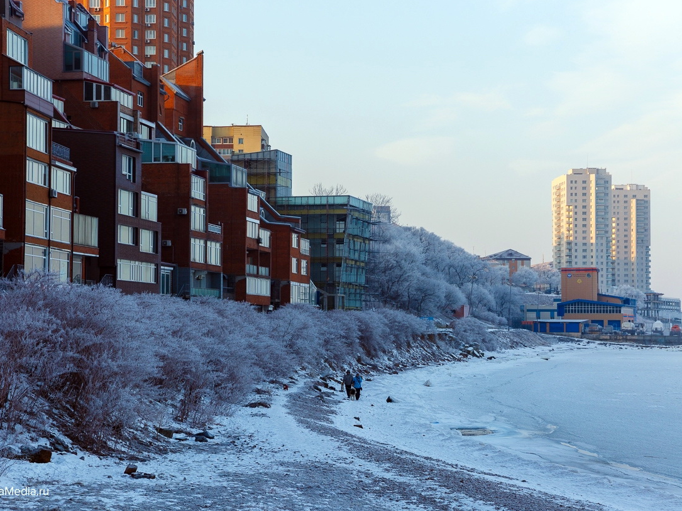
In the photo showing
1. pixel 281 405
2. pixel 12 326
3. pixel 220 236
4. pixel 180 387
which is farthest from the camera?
pixel 220 236

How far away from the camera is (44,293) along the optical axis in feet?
83.3

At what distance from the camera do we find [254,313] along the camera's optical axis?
55.5 m

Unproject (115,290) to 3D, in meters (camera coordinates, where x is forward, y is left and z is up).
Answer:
(29.78, 8.67, -1.34)

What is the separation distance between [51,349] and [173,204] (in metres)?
40.5

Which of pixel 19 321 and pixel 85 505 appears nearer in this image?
pixel 85 505

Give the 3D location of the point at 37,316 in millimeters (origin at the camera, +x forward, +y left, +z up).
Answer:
(22896, 8983, -1814)

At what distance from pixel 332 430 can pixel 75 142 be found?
97.6 ft

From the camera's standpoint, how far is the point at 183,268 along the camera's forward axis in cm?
6286

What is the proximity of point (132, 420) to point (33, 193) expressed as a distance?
21.8m

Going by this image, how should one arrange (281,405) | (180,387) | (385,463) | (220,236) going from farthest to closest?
(220,236)
(281,405)
(180,387)
(385,463)

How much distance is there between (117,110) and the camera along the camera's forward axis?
62.1 m

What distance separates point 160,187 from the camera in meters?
63.3

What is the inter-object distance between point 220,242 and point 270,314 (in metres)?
9.48

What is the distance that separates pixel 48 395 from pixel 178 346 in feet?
24.8

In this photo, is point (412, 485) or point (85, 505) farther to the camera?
point (412, 485)

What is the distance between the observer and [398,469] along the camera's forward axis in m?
25.4

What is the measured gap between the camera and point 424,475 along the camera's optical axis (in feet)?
80.6

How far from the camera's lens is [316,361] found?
2468 inches

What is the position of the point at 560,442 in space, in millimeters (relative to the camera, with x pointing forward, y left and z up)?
(39314, -10996, -9379)

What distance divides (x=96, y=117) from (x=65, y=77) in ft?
13.6

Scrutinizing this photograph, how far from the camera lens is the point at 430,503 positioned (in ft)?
67.8

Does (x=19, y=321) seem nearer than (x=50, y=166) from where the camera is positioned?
Yes
